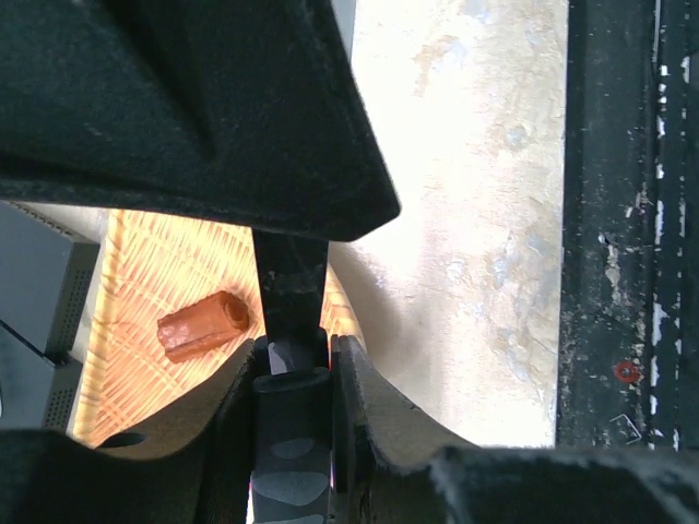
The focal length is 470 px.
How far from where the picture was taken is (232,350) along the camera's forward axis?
31.3 cm

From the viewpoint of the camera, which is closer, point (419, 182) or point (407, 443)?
point (407, 443)

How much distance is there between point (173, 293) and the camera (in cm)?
33.7

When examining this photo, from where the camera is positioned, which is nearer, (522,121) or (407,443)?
(407,443)

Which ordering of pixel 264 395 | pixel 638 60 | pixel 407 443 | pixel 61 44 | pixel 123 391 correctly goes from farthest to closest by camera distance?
1. pixel 123 391
2. pixel 638 60
3. pixel 264 395
4. pixel 407 443
5. pixel 61 44

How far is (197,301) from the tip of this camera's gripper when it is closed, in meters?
0.193

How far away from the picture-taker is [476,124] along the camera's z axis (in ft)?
0.854

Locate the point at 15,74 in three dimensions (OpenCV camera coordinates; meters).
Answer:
(-0.037, -0.021, 0.049)

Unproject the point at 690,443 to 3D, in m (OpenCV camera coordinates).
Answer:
(0.148, 0.079, 0.207)

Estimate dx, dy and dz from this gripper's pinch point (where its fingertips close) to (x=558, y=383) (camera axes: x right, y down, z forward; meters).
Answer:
(0.118, 0.035, 0.087)

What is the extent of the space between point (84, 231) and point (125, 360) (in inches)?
5.55

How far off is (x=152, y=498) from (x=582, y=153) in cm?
24.9

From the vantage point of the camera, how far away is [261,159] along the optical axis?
6.7cm

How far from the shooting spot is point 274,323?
0.380ft

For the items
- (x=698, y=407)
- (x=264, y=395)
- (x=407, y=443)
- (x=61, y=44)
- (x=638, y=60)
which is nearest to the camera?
(x=61, y=44)

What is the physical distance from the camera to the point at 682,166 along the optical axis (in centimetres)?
21.5

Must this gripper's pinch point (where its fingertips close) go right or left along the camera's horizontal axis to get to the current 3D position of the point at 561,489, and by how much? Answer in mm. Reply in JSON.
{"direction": "right", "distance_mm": 29}

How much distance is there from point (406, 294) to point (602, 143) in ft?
0.409

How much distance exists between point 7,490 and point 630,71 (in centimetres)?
27.7

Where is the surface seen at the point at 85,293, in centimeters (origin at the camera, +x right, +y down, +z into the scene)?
(-22.9, 2.7, 39.4)

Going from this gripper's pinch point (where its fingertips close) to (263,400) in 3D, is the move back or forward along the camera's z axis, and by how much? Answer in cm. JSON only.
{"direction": "back", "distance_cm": 3.3}

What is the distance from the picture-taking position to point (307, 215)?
0.075 meters

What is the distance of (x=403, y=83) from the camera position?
28.1 centimetres

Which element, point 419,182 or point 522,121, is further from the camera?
point 419,182

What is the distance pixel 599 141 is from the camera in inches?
9.25

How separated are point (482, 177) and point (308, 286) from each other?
17.6 centimetres

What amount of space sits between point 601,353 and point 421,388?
3.64 inches
